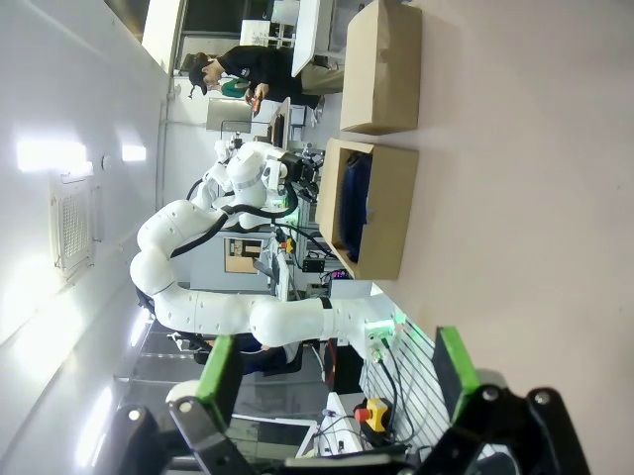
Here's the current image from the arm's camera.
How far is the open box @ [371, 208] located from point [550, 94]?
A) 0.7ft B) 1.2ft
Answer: B
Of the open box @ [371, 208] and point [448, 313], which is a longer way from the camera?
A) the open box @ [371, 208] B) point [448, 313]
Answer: A
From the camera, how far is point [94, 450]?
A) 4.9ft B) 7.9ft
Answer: B
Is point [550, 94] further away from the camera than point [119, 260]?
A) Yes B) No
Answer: B
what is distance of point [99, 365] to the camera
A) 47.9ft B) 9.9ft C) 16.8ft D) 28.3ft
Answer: B
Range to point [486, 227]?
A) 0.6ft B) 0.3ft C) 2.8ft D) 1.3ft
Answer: D
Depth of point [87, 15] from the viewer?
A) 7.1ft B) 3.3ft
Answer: A
